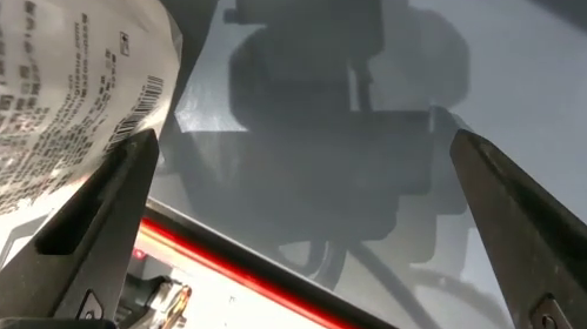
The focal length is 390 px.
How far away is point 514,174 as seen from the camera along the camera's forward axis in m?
0.10

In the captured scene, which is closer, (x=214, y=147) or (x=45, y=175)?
(x=45, y=175)

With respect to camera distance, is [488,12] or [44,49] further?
[488,12]

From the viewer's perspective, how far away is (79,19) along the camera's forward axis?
0.229 feet

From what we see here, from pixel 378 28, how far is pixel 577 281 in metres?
0.10

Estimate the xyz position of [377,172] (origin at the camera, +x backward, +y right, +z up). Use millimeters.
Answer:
(-144, 31, -3)

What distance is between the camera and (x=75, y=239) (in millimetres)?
79

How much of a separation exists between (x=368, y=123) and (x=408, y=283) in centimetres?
6.2

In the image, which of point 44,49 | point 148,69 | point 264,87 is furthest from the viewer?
point 264,87

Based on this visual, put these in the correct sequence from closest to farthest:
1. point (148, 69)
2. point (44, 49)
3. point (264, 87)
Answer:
point (44, 49), point (148, 69), point (264, 87)

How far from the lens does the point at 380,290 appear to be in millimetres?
150

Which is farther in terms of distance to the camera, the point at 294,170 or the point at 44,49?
the point at 294,170

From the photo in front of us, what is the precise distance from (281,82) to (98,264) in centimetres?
8.7

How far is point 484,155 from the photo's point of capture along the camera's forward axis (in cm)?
10.7

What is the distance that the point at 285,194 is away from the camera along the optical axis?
143mm

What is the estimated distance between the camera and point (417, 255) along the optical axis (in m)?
0.15

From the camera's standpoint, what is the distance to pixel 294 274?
0.502 ft

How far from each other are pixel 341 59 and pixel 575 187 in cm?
10.3

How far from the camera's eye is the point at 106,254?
8.4cm

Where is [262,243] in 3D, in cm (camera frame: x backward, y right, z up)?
(-14.9, -1.2, -3.1)

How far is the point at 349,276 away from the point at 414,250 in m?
0.03

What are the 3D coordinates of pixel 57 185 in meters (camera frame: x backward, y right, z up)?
(-0.084, -0.054, -0.005)

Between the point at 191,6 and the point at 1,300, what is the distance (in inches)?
4.20
